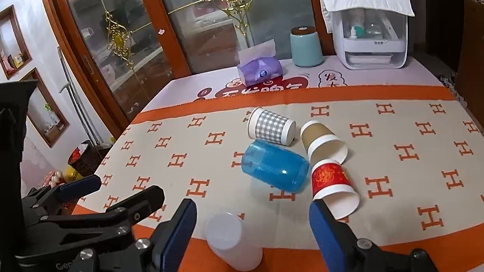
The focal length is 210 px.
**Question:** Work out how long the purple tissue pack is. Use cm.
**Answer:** About 14.2cm

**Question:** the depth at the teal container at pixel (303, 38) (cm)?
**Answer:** About 61.2cm

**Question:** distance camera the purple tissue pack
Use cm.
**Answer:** About 64.8cm

